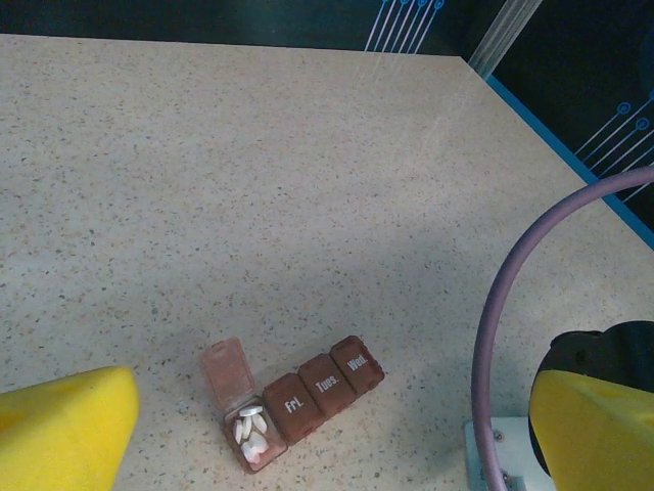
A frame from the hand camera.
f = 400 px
Prompt: Estimate how far from the lens point (138, 272) is.
Response: I'd estimate 29.9 cm.

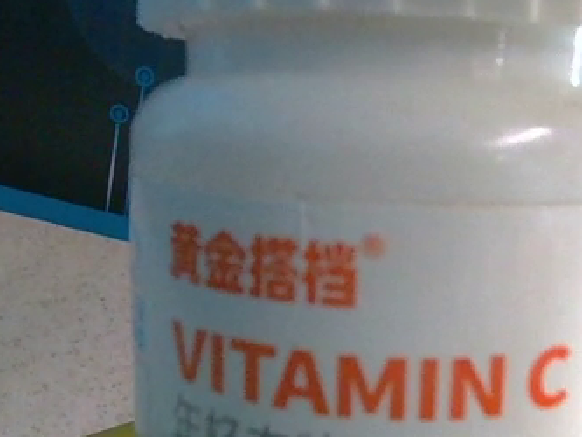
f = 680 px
Prompt: Estimate how far from the lens point (74, 32) is.
Response: I'd estimate 61.3 cm.

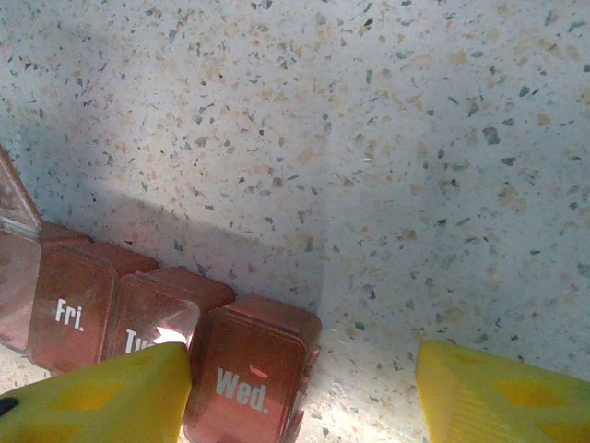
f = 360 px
Prompt: Estimate how far from the lens point (519, 365) is.
Response: I'd estimate 7.4 cm.

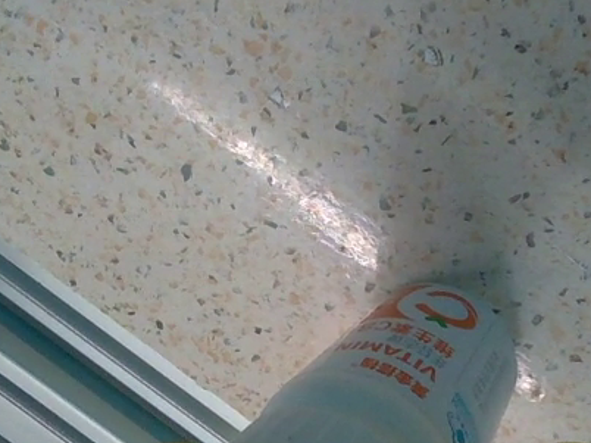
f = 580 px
Prompt: Estimate how far from the lens point (281, 402) is.
Response: I'd estimate 10.6 cm.

